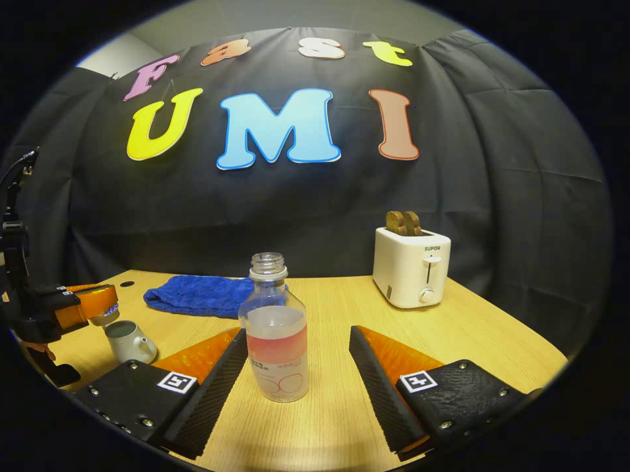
Along the viewing direction, how far away is the spot at pixel (x=390, y=293)? No need to be exact.
Answer: The depth is 41 cm.
Which of the two, the spot at pixel (x=414, y=314) or the spot at pixel (x=462, y=238), is further from the camera?
Answer: It would be the spot at pixel (x=462, y=238).
In this picture, how far from the camera is the spot at pixel (x=203, y=174)? No need to be exact.
Answer: It's about 55 cm away.
